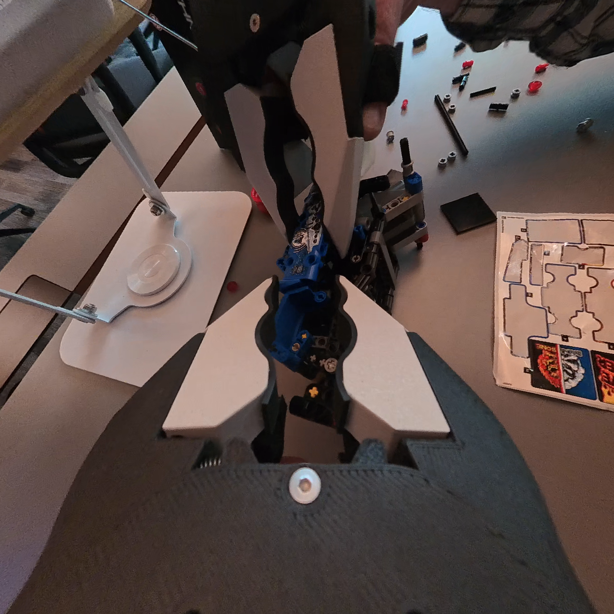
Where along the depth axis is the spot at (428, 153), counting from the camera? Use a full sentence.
Relative to the camera, the spot at (428, 153) sits at a depth of 25.8 cm.
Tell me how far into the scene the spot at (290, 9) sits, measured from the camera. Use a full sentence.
The image puts the spot at (290, 9) at a depth of 10.6 cm.
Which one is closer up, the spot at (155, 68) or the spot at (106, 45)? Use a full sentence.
In this photo, of the spot at (155, 68) and the spot at (106, 45), the one closer to the camera is the spot at (106, 45).
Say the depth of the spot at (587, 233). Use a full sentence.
The spot at (587, 233) has a depth from the camera of 18.9 cm.
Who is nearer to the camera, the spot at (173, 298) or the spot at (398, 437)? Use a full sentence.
Comparing how far the spot at (173, 298) and the spot at (398, 437) are from the camera, the nearer is the spot at (398, 437).
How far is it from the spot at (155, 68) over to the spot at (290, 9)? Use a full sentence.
distance from the spot at (155, 68) to the spot at (290, 9) is roughly 105.6 cm
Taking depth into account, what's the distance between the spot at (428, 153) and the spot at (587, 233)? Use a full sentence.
Going straight from the spot at (428, 153) to the spot at (587, 233) covers 14.8 cm.
